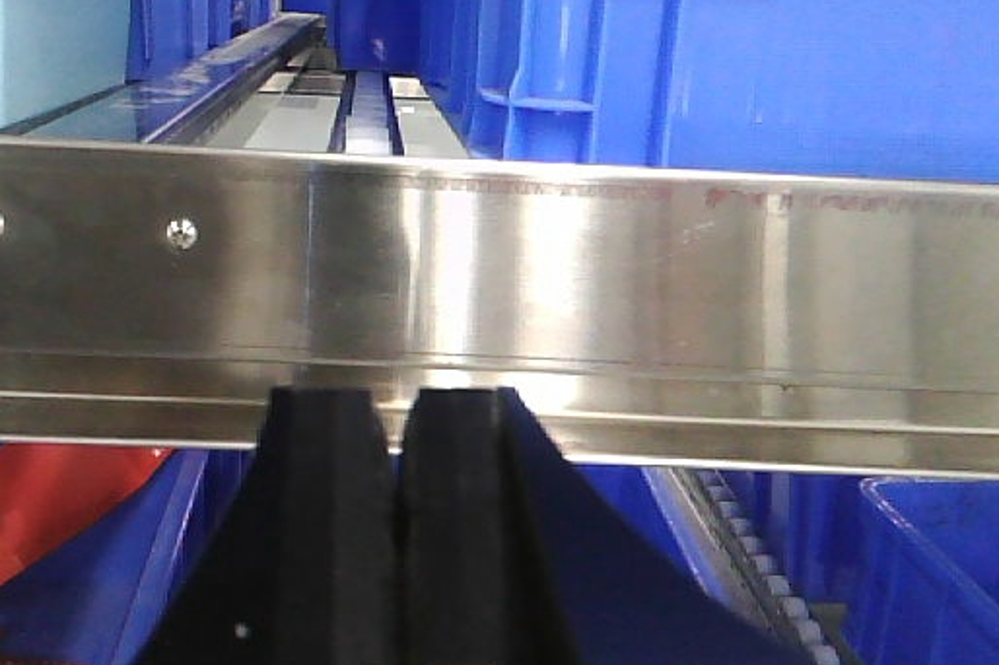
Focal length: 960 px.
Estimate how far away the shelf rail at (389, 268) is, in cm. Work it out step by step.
True span ≈ 7.5 cm
Edge pixels: (384, 404), (394, 163)
Apparent span = √((394 − 384)² + (404 − 163)²) = 241 px
Distance from the camera = focal length × true span ÷ apparent span = 960 × 7.5 ÷ 241 = 29.9 cm
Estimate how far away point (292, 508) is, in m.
0.089
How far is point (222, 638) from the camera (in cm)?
7.3
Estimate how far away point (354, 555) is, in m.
0.083
